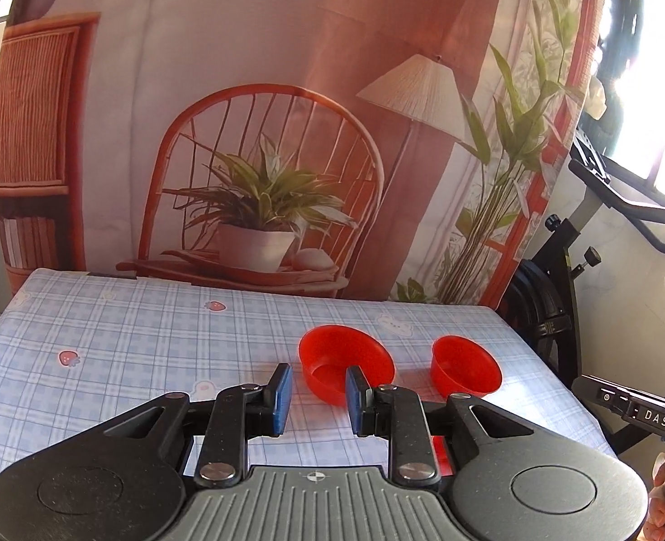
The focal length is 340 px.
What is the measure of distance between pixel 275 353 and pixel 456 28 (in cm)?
64.0

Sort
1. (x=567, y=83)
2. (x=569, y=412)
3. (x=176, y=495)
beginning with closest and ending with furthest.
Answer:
1. (x=176, y=495)
2. (x=569, y=412)
3. (x=567, y=83)

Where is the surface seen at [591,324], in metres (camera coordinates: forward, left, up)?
(0.933, -0.926, -0.174)

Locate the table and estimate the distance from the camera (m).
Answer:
(96, 328), 0.356 m

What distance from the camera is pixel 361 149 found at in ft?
1.869

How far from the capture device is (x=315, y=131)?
0.529 meters

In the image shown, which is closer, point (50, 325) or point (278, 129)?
point (50, 325)

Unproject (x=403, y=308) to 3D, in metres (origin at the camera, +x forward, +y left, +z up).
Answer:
(0.632, -0.136, -0.072)

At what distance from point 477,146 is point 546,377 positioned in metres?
0.492

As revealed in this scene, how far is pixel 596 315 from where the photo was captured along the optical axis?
921 millimetres

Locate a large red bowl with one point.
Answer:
[346, 363]

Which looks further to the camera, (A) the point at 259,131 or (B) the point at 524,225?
(B) the point at 524,225

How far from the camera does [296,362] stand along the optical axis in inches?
16.85

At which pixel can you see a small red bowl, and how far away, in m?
[466, 365], 0.486 m

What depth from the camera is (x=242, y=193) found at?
21.67 inches

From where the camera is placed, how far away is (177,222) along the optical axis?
540 millimetres

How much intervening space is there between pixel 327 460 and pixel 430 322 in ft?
1.211

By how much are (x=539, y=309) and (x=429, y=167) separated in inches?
23.29

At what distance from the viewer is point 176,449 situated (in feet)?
0.227

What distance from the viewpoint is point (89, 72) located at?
347 millimetres
